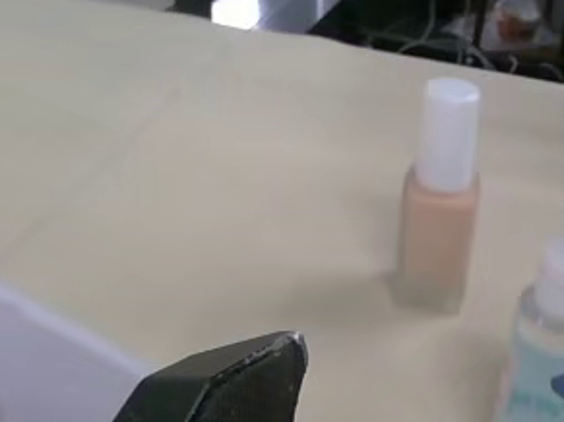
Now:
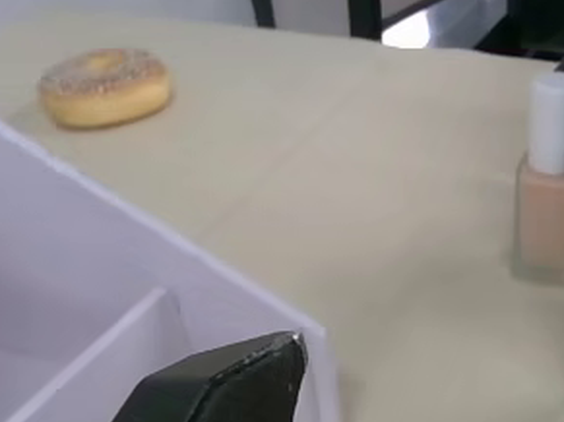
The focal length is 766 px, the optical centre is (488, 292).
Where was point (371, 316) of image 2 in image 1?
hidden
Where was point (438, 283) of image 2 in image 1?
[309, 312]
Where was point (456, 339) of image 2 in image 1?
[335, 380]
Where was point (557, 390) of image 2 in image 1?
out of view
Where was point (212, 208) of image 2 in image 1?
[19, 215]
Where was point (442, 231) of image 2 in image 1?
[309, 248]
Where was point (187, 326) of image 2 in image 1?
out of view
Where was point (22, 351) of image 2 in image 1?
out of view
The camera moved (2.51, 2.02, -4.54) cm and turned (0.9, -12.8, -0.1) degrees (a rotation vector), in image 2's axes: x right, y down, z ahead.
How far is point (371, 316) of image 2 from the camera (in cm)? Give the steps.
In image 1: hidden, so can't triangulate
Depth by eye ≈ 40.1 cm
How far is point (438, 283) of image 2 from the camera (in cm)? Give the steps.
In image 1: (309, 312)
Lens distortion: small
With the camera's turn undone = (309, 312) rotated by (-0.9, 12.8, 0.1) degrees = (483, 323)
Parallax in x = 483 − 438 = 45 px
Pixels from centre = 483 − 488 = -5 px
Depth = (focal length × move right − pixels from centre × move ahead) ÷ parallax = (766 × 2.51 − (-5) × (-4.54)) ÷ 45 = (1922.66 − 22.7) ÷ 45 = 1899.96 ÷ 45 = 42.2 cm
